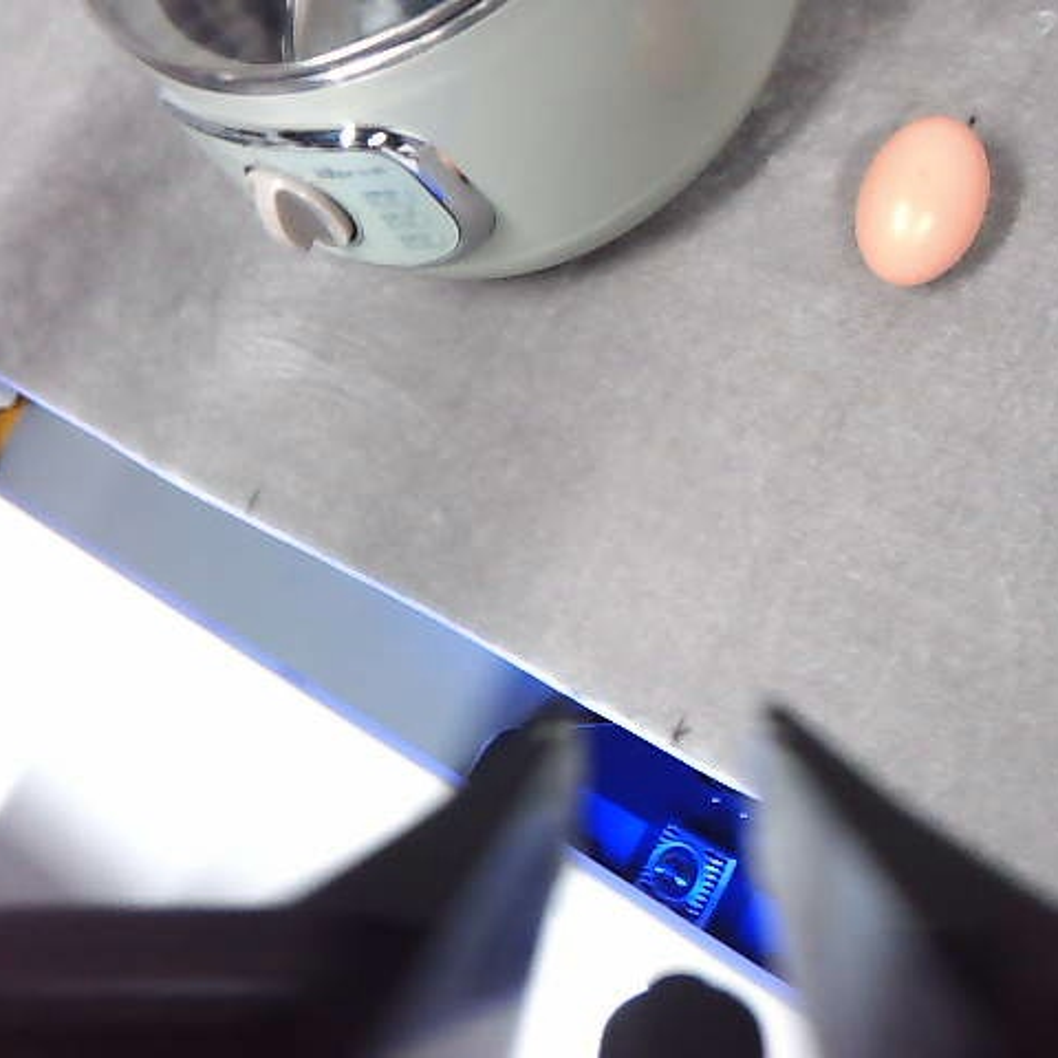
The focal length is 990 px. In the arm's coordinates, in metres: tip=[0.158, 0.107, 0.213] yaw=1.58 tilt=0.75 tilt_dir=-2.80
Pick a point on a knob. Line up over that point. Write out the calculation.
Knob: at (298, 214)
Where the gripper would land: (845, 804)
Offset right in the picture ≈ -0.166 m
Offset up in the picture ≈ 0.192 m
Picture right, in the arm's axes = (cos(yaw), sin(yaw)) = (cos(1.58), sin(1.58)) = (-0.009, 1.000)
Picture up, in the arm's axes = (-sin(yaw), cos(yaw)) = (-1.000, -0.009)
Move = offset right * picture right + offset up * picture up = -0.166 * (-0.009, 1.000) + 0.192 * (-1.000, -0.009) = (-0.191, -0.168) m
Goal = tip + move = (0.158, 0.107) + (-0.191, -0.168) = (-0.033, -0.061) m
Length of the move = sqrt((-0.191)^2 + (-0.168)^2) = 0.254 m
Lined up before the move (within 0.02 m)? 0.254 >= 0.02, so no
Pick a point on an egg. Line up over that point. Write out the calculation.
Egg: at (924, 188)
Where the gripper would land: (845, 804)
Offset right in the picture ≈ 0.041 m
Offset up in the picture ≈ 0.195 m
Picture right, in the arm's axes = (cos(yaw), sin(yaw)) = (cos(1.58), sin(1.58)) = (-0.009, 1.000)
Picture up, in the arm's axes = (-sin(yaw), cos(yaw)) = (-1.000, -0.009)
Move = offset right * picture right + offset up * picture up = 0.041 * (-0.009, 1.000) + 0.195 * (-1.000, -0.009) = (-0.195, 0.039) m
Goal = tip + move = (0.158, 0.107) + (-0.195, 0.039) = (-0.037, 0.146) m
Length of the move = sqrt((-0.195)^2 + 0.039^2) = 0.199 m
Lined up before the move (within 0.02 m)? 0.199 >= 0.02, so no
